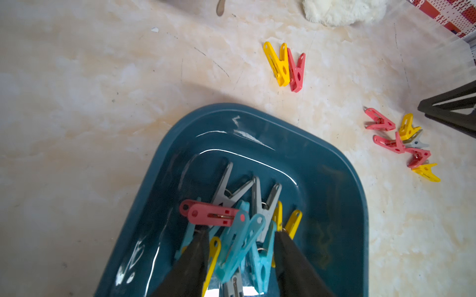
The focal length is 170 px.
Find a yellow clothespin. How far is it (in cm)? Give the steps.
Position in the image: (407, 131)
Edges: (402, 119), (412, 135)
Apparent size = √((412 − 402)² + (135 − 119)²) = 19 px
Real size ≈ 3.0 cm
Depth = focal length × real size / apparent size = 170 × 3.0 / 19 = 26.8 cm
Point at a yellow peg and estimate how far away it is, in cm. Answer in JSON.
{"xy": [424, 169], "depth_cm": 26.5}
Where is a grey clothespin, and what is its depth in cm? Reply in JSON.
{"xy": [260, 207], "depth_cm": 15.7}
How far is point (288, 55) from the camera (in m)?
0.214
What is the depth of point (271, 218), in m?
0.159
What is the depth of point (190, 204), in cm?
11.7
